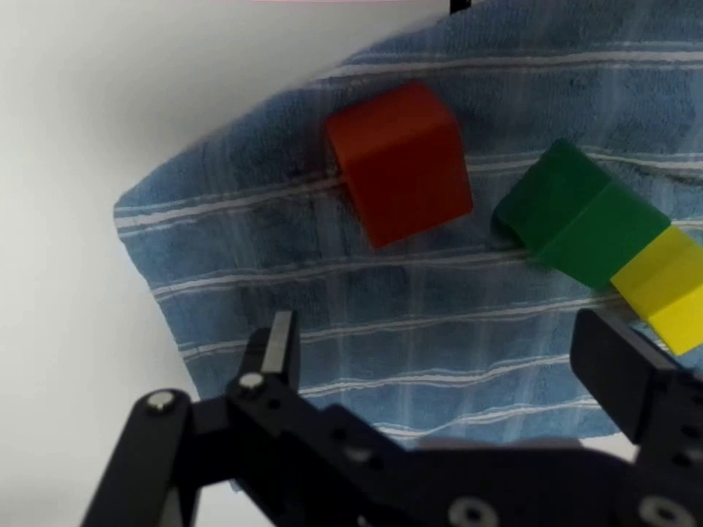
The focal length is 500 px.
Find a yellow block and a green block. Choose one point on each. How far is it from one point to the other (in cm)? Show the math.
Yellow block: at (682, 288), depth ~ 28.7 cm
Green block: at (584, 211), depth ~ 23.8 cm
Offset across the image ~ 9.0 cm
Depth offset = 28.7 - 23.8 = 4.9 cm
Distance = sqrt(offset across the image**2 + depth offset**2) = sqrt(9.0**2 + 4.9**2) = 10.2 cm
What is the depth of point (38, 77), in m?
0.223
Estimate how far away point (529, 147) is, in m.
0.267
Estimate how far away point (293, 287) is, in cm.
30.4
